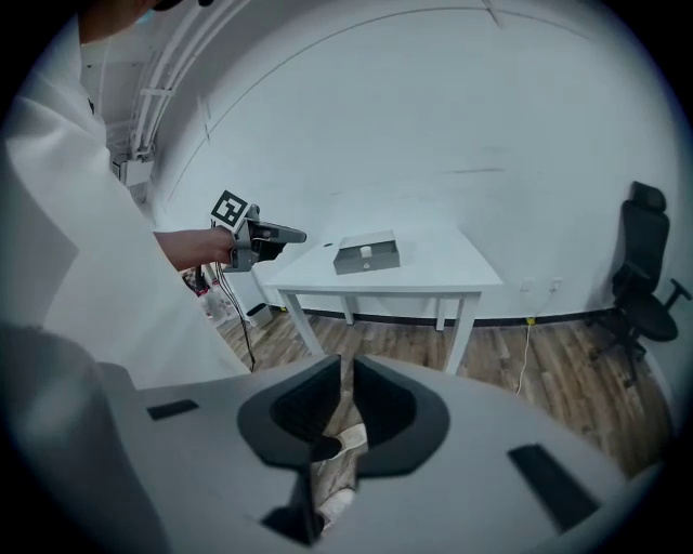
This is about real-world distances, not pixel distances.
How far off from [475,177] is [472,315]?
0.707 meters

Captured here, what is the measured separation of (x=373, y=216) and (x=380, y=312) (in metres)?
0.728

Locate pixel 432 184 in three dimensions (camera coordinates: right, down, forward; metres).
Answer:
(0.446, -0.481, 0.742)

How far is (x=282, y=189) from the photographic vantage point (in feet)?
3.460

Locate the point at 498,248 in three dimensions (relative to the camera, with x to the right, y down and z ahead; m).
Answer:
(0.874, -0.159, 0.745)

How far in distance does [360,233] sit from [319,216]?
29.6 centimetres

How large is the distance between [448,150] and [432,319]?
1.085 m

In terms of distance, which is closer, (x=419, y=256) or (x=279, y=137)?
(x=419, y=256)

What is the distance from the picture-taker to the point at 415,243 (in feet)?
2.285

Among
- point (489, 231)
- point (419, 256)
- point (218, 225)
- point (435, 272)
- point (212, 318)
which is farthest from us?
point (212, 318)

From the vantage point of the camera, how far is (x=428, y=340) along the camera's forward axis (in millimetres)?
1051

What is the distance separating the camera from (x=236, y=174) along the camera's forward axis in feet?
3.669

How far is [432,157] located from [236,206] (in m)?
0.903

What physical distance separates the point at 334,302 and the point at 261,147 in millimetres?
1357

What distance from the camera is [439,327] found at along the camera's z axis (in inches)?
42.58

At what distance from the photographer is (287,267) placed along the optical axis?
0.817 m

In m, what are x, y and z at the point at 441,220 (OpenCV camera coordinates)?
(0.518, -0.308, 0.812)

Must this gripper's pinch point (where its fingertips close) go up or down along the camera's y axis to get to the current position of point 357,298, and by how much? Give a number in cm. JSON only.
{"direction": "down", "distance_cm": 12.4}

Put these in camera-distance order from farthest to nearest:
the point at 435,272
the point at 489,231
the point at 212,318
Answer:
the point at 212,318, the point at 489,231, the point at 435,272

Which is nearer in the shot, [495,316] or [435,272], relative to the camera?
[435,272]

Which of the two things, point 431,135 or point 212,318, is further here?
point 212,318

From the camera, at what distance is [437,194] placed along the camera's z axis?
2.480ft

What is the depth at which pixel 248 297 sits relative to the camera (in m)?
1.536

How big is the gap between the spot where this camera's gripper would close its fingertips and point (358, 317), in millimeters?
1306

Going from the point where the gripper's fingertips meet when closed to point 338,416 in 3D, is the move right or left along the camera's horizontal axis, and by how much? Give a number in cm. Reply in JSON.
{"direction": "left", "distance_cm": 4.4}

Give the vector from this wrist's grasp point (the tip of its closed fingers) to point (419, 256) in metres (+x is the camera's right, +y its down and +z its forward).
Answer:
(0.276, -0.123, 0.475)

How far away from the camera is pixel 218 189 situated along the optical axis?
1.266 meters
